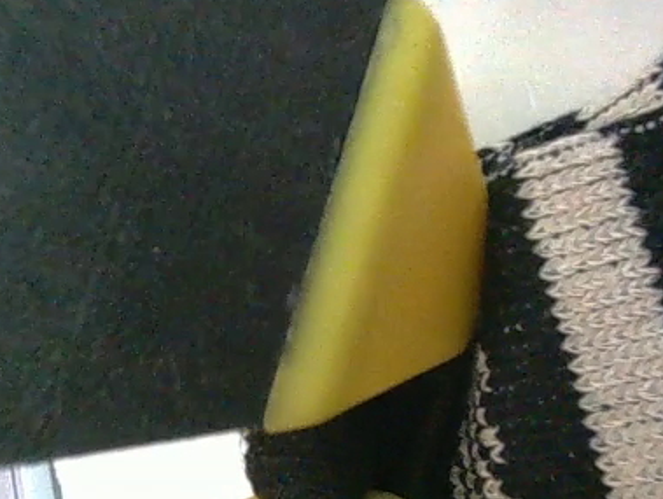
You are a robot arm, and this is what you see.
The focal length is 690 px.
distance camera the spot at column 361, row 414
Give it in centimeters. 7.9 cm
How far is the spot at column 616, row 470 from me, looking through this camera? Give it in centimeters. 7.3 cm
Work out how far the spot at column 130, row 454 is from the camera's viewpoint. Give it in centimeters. 18.0 cm
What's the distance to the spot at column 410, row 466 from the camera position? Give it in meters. 0.086 m
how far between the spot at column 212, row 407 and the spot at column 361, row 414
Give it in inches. 1.2 in
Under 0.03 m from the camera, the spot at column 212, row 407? no
